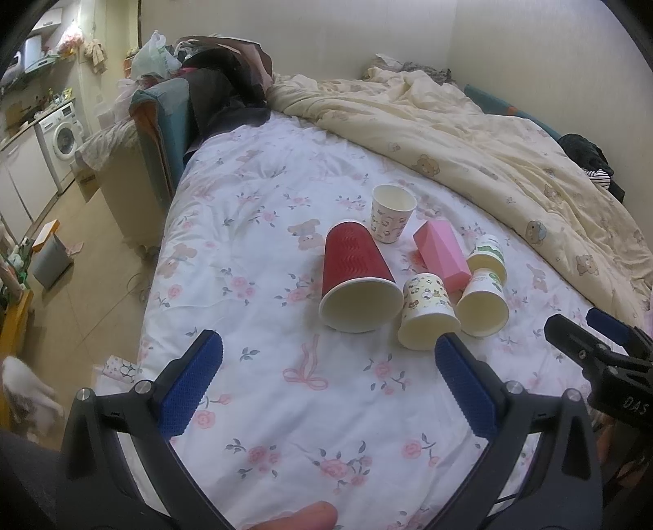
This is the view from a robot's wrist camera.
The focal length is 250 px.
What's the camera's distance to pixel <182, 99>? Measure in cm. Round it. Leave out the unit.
40

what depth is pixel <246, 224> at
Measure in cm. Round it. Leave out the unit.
37

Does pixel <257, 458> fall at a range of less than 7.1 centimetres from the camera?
no

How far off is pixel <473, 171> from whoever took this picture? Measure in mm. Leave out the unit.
464

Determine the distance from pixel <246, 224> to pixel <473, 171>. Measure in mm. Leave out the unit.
479

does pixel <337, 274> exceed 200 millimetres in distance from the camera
yes

